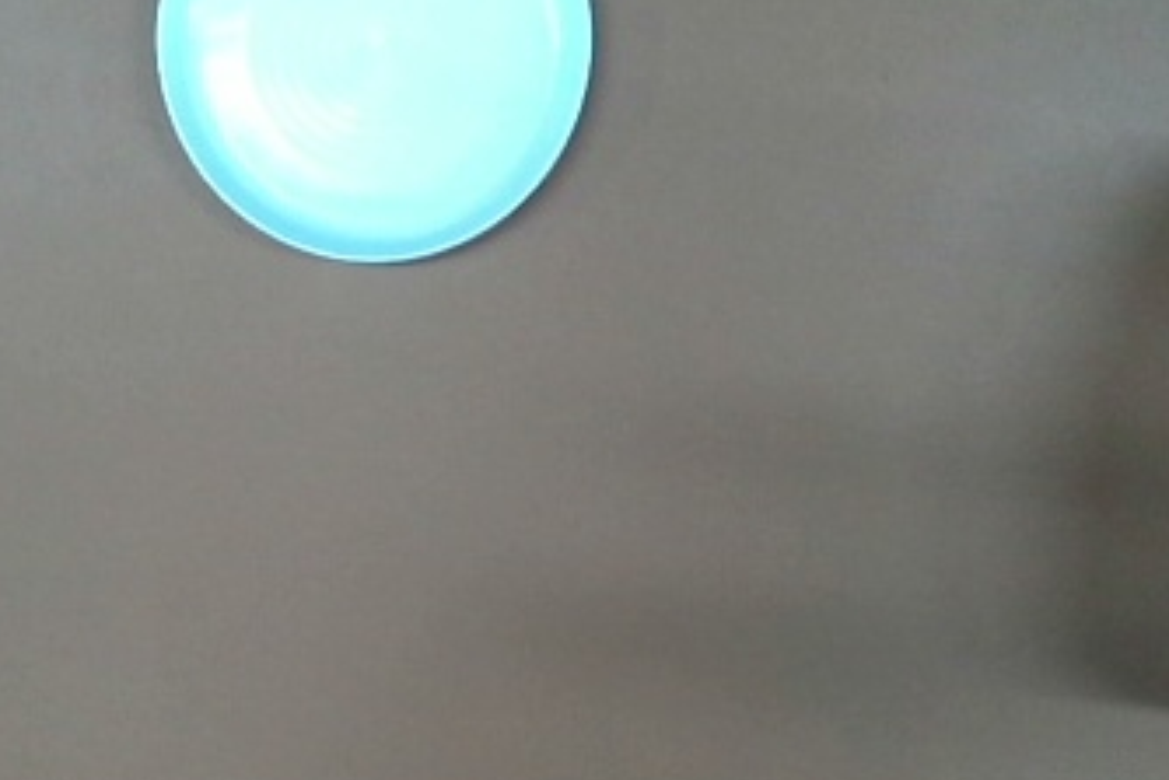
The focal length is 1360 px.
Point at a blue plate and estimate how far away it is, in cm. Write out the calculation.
Pixel: (379, 1)
Opposite edges: (159, 38), (589, 38)
Size in the image = 589 - 159 = 430 px
Actual size ≈ 18.5 cm
Distance = focal length * actual size / size in the image = 1360 * 18.5 / 430 = 58.5 cm
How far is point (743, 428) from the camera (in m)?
0.618
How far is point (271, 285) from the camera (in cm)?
61.4
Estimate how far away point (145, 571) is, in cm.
63.8
